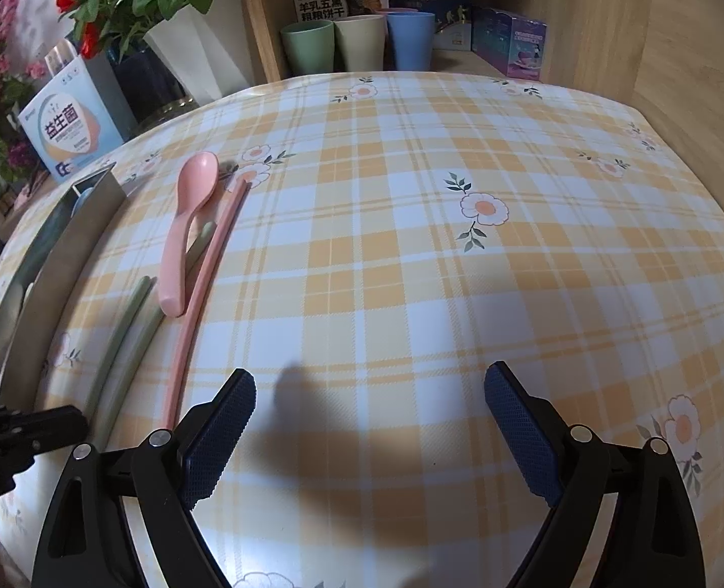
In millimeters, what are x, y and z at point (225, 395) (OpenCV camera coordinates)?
(-45, 33, 92)

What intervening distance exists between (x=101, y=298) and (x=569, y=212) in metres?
0.34

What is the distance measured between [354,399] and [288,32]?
17.22 inches

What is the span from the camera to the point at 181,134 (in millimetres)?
309

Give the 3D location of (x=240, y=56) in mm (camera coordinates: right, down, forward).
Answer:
(-162, -313, 302)

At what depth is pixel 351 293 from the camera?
0.15 m

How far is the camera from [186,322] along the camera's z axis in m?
0.15

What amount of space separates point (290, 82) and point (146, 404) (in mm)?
377

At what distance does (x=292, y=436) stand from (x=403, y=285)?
8.6 cm

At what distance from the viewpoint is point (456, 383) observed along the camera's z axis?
12.0cm

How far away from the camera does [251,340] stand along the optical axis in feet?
0.47

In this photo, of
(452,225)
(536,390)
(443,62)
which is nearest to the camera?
(536,390)

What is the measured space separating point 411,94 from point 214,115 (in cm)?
23.8

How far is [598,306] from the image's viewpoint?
131mm

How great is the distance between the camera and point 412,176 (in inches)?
7.82

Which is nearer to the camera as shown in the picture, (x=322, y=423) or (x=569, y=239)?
(x=322, y=423)

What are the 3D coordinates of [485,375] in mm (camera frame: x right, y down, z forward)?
(47, 31, 110)

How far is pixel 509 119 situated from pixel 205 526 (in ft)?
1.23

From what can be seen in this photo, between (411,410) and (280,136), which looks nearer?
(411,410)

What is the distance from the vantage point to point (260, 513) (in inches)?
3.90

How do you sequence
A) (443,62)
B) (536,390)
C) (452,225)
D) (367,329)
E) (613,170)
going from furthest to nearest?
(443,62), (613,170), (452,225), (367,329), (536,390)

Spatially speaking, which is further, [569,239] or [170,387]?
[569,239]

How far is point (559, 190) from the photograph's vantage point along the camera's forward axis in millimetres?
182
